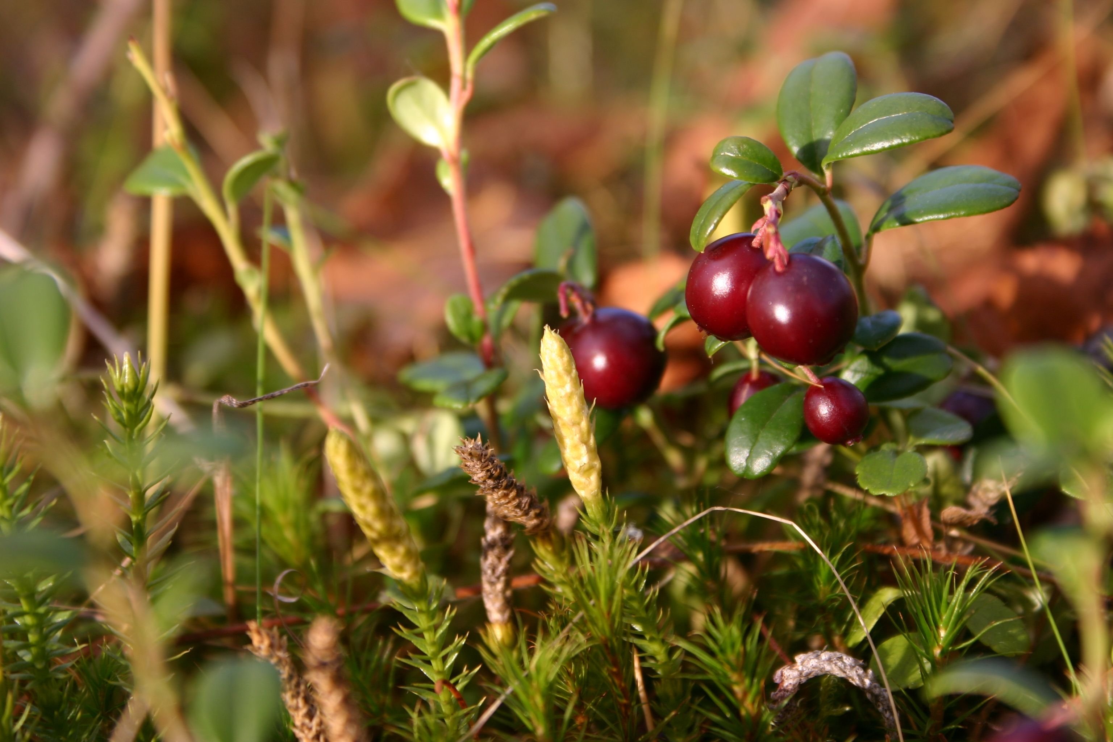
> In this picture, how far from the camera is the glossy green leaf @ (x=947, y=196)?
From the lens, the glossy green leaf @ (x=947, y=196) is about 9.4 centimetres away.
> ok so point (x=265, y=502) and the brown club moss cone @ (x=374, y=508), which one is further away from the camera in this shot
In this photo, of point (x=265, y=502) and the brown club moss cone @ (x=374, y=508), the more distant one is point (x=265, y=502).
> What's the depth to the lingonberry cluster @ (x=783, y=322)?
Looking through the camera, the lingonberry cluster @ (x=783, y=322) is about 8.1 centimetres away.
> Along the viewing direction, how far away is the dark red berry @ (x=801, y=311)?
From the viewpoint of this photo, the dark red berry @ (x=801, y=311) is 8.1 centimetres away.
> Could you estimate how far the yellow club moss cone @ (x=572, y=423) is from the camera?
In camera coordinates, the yellow club moss cone @ (x=572, y=423) has a depth of 8.7 centimetres.
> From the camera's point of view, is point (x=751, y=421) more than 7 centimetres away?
yes
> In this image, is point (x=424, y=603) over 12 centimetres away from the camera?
no
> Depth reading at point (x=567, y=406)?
Point (x=567, y=406) has a depth from the camera of 8.7 centimetres.
